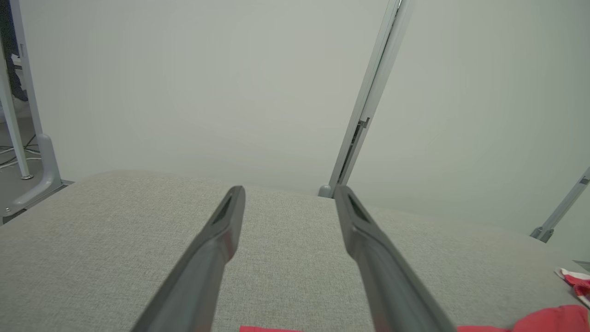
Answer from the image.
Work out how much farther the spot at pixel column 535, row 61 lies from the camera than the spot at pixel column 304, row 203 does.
Approximately 16.6 centimetres

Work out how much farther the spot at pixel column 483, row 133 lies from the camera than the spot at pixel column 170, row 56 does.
Approximately 10.4 centimetres

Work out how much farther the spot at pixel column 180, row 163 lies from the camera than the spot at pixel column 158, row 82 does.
Approximately 10.6 centimetres

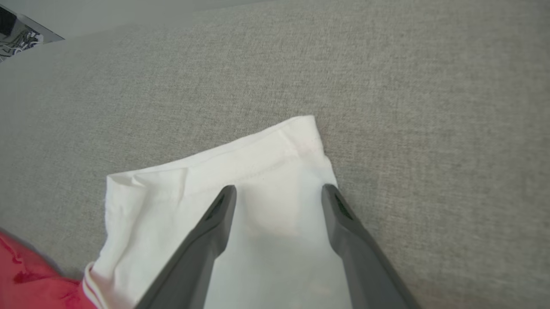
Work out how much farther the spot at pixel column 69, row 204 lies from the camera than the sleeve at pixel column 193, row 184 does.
Approximately 2.9 centimetres

